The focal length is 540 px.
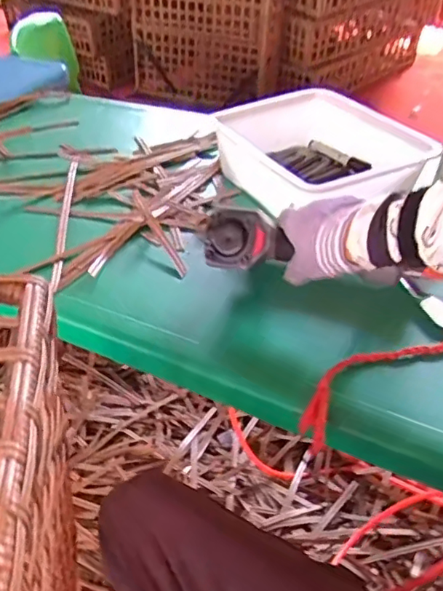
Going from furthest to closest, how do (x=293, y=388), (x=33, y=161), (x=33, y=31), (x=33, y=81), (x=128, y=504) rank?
(x=33, y=31), (x=33, y=81), (x=33, y=161), (x=293, y=388), (x=128, y=504)

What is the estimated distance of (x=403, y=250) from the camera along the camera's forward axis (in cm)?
49.2

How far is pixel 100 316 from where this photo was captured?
619mm

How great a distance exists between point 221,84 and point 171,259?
1785 mm

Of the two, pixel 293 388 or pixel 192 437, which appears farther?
pixel 192 437

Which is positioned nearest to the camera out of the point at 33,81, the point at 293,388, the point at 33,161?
the point at 293,388

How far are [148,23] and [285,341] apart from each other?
207.3 cm

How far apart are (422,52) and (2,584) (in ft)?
8.665

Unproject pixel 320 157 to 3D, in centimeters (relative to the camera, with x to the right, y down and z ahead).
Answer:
(14.1, -18.9, 92.1)

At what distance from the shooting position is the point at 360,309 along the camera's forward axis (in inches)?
24.49

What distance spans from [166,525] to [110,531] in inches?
2.34

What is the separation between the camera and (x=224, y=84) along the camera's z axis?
2326 mm

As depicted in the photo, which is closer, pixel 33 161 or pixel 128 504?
pixel 128 504

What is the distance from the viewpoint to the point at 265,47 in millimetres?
2159

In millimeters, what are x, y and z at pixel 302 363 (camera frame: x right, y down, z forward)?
(83, 78, 582)

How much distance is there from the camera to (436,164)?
0.756m

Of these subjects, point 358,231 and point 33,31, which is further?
point 33,31

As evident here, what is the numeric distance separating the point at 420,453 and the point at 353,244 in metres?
0.192

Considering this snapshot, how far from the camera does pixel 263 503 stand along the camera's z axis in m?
0.926

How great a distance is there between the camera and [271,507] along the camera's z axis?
0.919 m

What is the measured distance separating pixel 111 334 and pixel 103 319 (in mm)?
23

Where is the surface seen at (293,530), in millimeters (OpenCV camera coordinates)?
(125, 406, 882)

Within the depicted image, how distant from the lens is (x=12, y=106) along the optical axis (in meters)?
1.110
